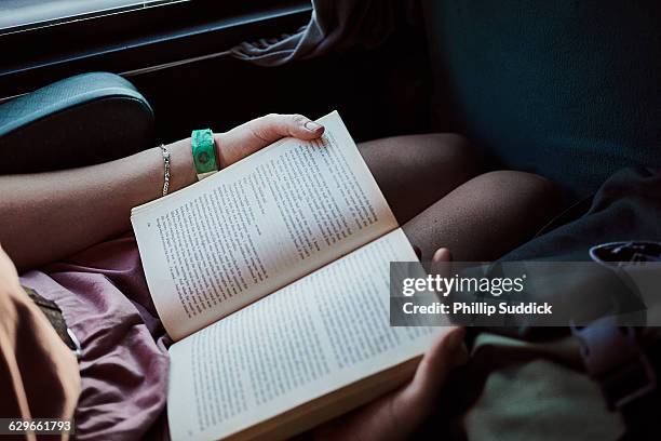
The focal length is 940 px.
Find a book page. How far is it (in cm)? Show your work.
Pixel: (258, 227)
Endpoints: (148, 283), (368, 171)
Apparent size = sqrt((368 - 148)^2 + (283 - 171)^2) = 247 px
Real size ≈ 18.8 cm
Distance from the camera = focal length * real size / apparent size = 940 * 18.8 / 247 = 71.5 cm
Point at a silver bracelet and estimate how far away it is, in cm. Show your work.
Pixel: (166, 168)
Endpoints: (163, 144), (166, 195)
Apparent size = sqrt((166 - 163)^2 + (195 - 144)^2) = 51 px
Real size ≈ 4.3 cm
Distance from the camera = focal length * real size / apparent size = 940 * 4.3 / 51 = 79.3 cm
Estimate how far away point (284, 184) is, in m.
0.731
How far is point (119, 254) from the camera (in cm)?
76.1
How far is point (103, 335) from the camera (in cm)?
68.9
